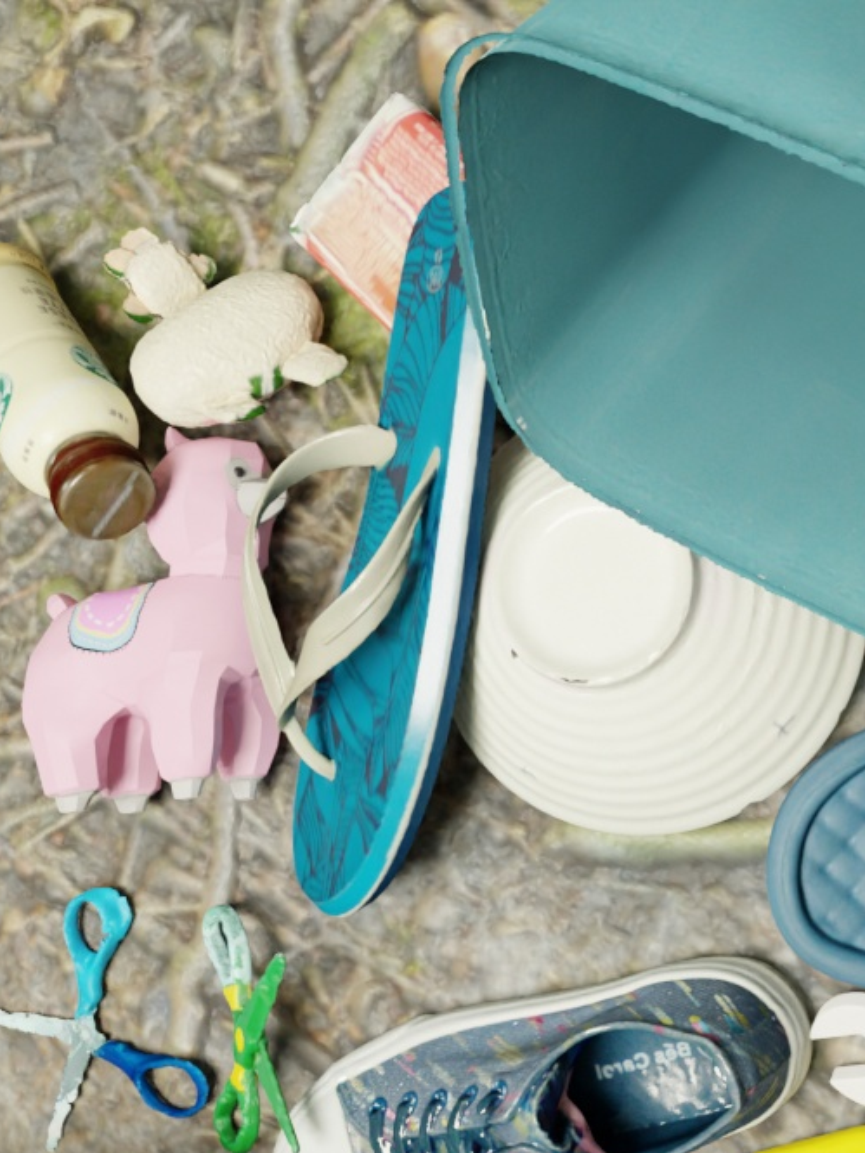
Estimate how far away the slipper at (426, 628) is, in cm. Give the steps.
Edge pixels: (450, 193), (310, 902)
Physical span parallel to the image plane: about 27.4 cm
Span in pixels = sqrt((450 - 310)^2 + (902 - 193)^2) = 723 px
Focal length: about 1590 px
Depth = focal length * physical span / span in pixels = 1590 * 27.4 / 723 = 60.3 cm
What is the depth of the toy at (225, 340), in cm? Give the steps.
Edge pixels: (129, 361), (348, 363)
Physical span parallel to the image plane: about 9.2 cm
Span in pixels = sqrt((348 - 129)^2 + (363 - 361)^2) = 219 px
Depth = focal length * physical span / span in pixels = 1590 * 9.2 / 219 = 66.8 cm
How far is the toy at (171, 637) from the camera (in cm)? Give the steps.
Edge pixels: (173, 428), (176, 798)
Physical span parallel to the image plane: about 15.7 cm
Span in pixels = sqrt((176 - 173)^2 + (798 - 428)^2) = 370 px
Depth = focal length * physical span / span in pixels = 1590 * 15.7 / 370 = 67.5 cm
